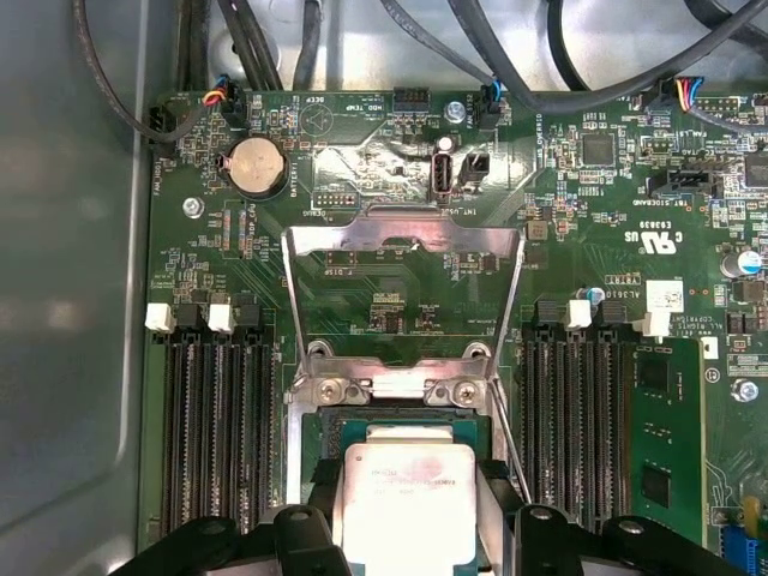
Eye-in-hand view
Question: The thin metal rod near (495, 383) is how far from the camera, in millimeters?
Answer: about 164 mm

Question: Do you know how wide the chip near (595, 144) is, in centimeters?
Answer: about 1.1 cm

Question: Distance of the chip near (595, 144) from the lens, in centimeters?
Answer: about 17.0 cm

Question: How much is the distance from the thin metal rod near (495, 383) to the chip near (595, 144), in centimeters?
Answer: about 9.3 cm

